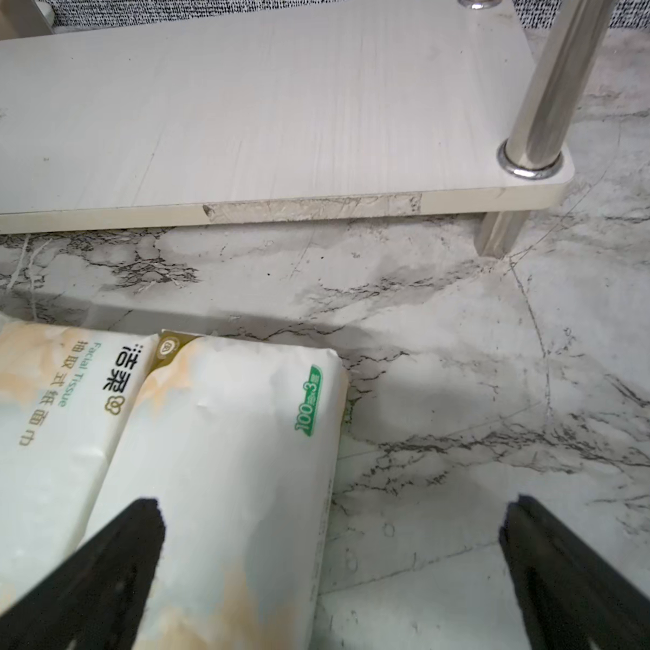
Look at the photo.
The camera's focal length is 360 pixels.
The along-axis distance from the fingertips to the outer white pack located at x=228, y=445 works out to 5cm.
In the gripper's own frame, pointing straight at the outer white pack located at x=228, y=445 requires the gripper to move down.
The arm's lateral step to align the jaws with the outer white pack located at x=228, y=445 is 4cm to the left.
